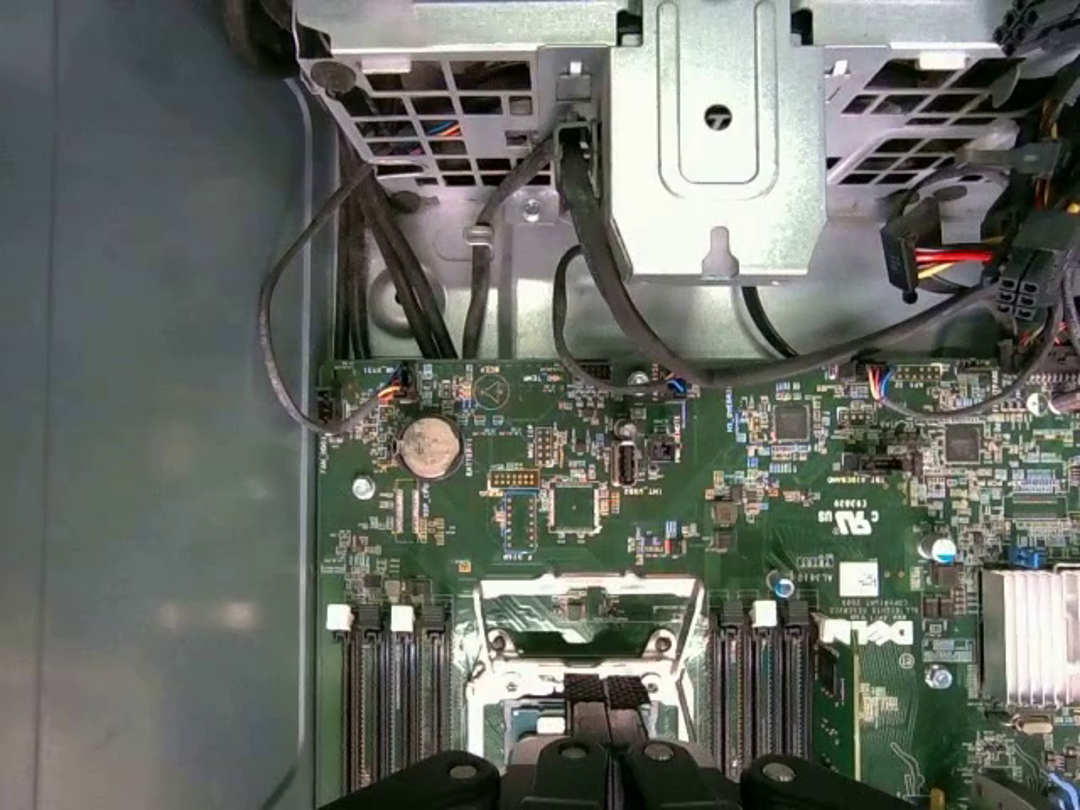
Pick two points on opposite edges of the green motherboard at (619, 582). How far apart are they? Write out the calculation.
Real size ≈ 22.5 cm
Endpoints: (319, 581), (978, 585)
Size in pixels = √((978 - 319)² + (585 - 581)²) = 659 px
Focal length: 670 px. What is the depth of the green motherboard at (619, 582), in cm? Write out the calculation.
Distance from the camera = focal length × real size / size in pixels = 670 × 22.5 / 659 = 22.9 cm
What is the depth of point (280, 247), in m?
0.205
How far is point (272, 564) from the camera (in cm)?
20.1
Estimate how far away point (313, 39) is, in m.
0.156
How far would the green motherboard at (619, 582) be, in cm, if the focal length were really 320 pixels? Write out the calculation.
Distance from the camera = focal length × real size / size in pixels = 320 × 22.5 / 659 = 10.9 cm
